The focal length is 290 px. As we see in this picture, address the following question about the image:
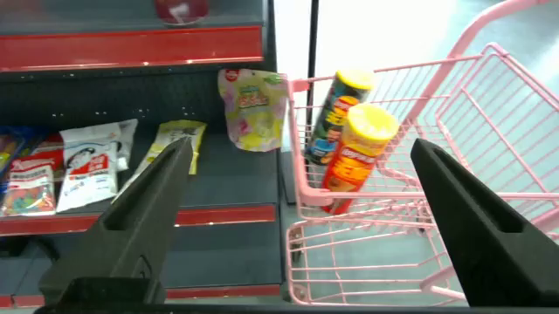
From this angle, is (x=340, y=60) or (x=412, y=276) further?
(x=340, y=60)

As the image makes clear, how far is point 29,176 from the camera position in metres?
0.685

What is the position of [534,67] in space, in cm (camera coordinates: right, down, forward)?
(179.1, -63.3, 200.5)

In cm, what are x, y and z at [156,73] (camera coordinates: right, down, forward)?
(-30.3, -21.0, 71.6)

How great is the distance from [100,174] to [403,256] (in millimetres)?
1049

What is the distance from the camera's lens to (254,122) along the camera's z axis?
0.719m

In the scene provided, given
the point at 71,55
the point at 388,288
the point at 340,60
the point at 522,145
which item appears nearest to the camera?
the point at 71,55

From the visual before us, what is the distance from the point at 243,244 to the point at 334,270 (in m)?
0.344

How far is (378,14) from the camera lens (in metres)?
2.581

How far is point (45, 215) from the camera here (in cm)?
65.7

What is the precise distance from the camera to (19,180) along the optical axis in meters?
0.683

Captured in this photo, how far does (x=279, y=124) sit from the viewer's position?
724 mm

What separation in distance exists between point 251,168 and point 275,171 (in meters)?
0.061

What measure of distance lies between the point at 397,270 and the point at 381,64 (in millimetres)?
1508

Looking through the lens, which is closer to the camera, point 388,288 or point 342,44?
point 388,288

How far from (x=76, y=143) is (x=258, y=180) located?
476mm

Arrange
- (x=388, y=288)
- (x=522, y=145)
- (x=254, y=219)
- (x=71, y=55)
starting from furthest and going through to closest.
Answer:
(x=522, y=145)
(x=388, y=288)
(x=254, y=219)
(x=71, y=55)

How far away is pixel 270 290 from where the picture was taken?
0.944m

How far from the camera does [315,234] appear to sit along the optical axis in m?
1.104

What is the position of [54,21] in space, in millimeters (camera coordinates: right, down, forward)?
(-280, -172, 360)

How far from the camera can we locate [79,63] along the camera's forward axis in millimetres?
354

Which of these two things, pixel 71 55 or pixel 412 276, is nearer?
pixel 71 55

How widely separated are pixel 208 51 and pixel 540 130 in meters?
1.932
